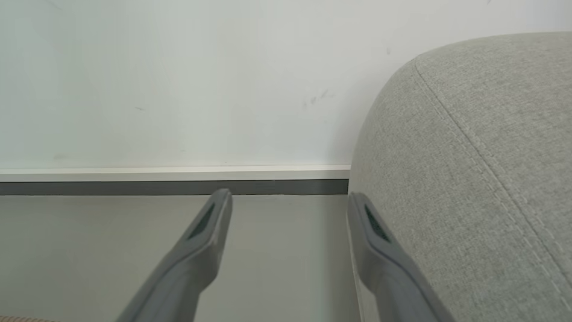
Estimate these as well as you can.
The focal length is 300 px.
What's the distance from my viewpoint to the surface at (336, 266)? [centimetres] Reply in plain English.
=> From the viewpoint of this photo, the surface at (336, 266) is 46.0 cm away.
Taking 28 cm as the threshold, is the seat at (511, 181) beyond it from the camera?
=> no
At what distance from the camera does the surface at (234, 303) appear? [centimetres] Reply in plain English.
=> Relative to the camera, the surface at (234, 303) sits at a depth of 41.7 cm.
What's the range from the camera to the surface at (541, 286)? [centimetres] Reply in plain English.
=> Relative to the camera, the surface at (541, 286) sits at a depth of 10.3 cm.
